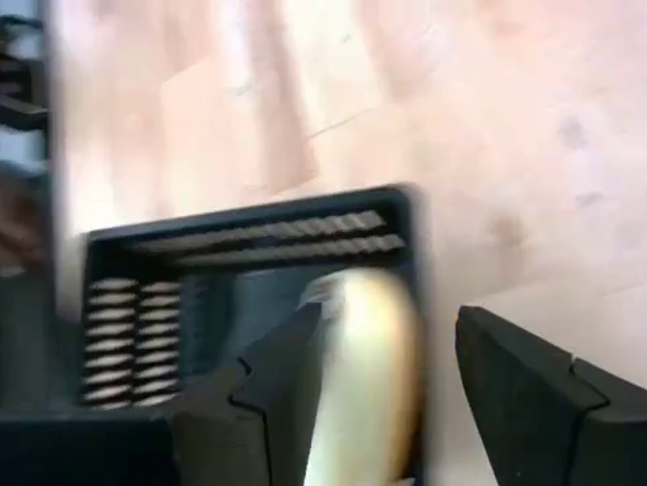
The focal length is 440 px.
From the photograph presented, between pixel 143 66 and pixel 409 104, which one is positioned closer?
pixel 409 104

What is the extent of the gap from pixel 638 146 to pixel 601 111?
0.063 ft

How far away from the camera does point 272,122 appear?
23.5 cm

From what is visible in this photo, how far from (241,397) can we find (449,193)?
0.473 ft

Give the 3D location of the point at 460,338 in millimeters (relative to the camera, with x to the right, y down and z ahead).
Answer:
(32, 22, 101)

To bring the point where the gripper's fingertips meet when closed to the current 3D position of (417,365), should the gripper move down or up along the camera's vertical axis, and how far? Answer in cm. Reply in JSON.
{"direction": "down", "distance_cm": 2.0}

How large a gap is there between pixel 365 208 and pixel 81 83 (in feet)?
0.92

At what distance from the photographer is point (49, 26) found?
0.35m

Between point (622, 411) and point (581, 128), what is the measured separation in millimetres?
141

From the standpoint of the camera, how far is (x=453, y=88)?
0.19 m

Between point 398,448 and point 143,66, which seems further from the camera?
point 143,66

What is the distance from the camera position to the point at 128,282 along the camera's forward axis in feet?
0.69

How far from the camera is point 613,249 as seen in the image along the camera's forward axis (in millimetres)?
151

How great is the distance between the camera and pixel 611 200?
15.4cm

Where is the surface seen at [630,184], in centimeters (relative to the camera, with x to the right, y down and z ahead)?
(11.2, -2.1, 15.2)

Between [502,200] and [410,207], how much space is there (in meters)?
0.06

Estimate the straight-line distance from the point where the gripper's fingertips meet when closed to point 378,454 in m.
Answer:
0.05

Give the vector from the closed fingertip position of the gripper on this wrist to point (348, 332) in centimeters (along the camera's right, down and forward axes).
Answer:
(-0.9, 0.8, 2.5)

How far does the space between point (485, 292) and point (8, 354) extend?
495 mm

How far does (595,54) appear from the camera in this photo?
165 millimetres

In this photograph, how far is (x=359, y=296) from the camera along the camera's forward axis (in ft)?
0.45

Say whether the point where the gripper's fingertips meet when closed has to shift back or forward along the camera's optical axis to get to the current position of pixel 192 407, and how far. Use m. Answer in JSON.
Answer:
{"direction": "back", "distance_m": 0.050}

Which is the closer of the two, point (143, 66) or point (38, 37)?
point (143, 66)

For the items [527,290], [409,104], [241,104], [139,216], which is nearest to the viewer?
[527,290]

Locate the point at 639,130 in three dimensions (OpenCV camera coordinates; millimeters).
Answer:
(117, -42, 154)

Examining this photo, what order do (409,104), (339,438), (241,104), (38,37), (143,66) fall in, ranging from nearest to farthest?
(339,438) → (409,104) → (241,104) → (143,66) → (38,37)

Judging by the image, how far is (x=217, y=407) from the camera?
58 millimetres
